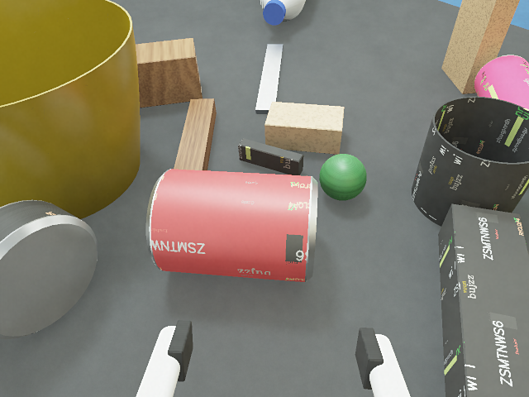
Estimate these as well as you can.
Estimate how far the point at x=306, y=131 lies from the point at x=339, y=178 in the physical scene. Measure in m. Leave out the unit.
0.076

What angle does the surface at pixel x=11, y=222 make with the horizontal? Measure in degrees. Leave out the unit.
8

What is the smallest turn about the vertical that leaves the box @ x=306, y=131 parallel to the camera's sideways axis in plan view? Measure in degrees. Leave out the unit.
11

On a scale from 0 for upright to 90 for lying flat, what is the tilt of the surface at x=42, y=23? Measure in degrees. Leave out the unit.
10

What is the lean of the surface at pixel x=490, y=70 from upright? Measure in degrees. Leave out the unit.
39

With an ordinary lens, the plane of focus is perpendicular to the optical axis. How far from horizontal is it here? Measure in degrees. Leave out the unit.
44

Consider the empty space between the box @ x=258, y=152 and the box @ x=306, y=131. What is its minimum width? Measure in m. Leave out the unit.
0.016

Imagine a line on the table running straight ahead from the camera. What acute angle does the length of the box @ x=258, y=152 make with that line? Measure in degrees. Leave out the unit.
62

